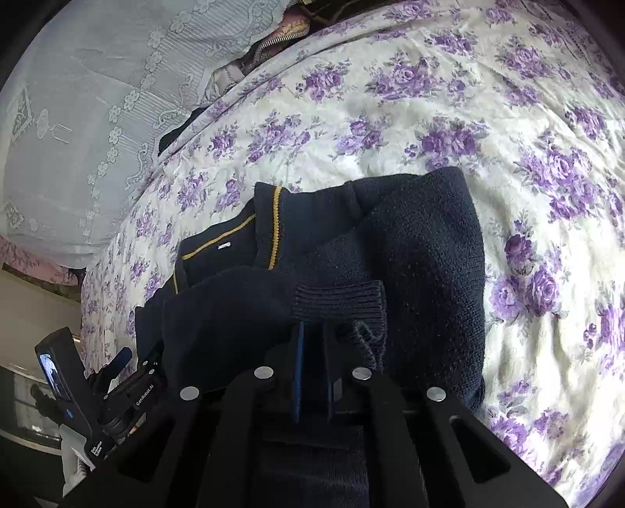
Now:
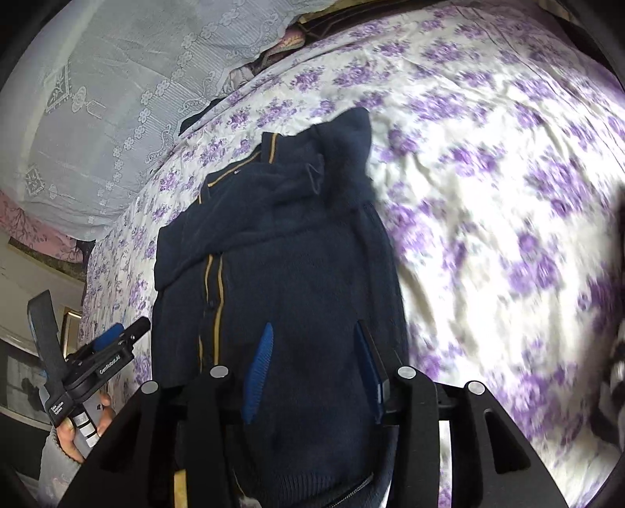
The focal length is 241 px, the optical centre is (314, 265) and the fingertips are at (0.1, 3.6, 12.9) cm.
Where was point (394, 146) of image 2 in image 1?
[520, 282]
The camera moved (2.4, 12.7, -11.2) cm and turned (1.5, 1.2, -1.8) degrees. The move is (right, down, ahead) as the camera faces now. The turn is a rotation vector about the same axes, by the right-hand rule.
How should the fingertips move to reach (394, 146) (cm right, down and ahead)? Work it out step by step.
Same point in image 1: (520, 282)
Lens distortion: too large to triangulate
Estimated depth ~ 20.1 cm
Right of the camera ~ 7.7 cm
Down from the camera ~ -11.4 cm
From the fingertips = (right, down, depth) - fingertips = (7.7, -11.4, 20.1) - (0.1, 3.6, 12.9) = (7.6, -15.0, 7.2) cm
Between the fingers? no
